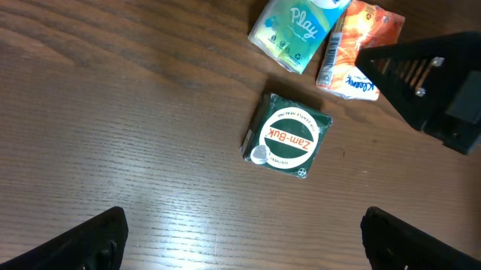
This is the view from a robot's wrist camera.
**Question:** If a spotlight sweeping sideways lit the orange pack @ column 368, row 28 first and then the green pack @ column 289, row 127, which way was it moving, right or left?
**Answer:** left

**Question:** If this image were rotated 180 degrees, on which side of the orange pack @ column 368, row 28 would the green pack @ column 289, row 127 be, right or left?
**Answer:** right

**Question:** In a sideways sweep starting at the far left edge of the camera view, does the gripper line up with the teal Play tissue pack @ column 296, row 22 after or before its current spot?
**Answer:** after

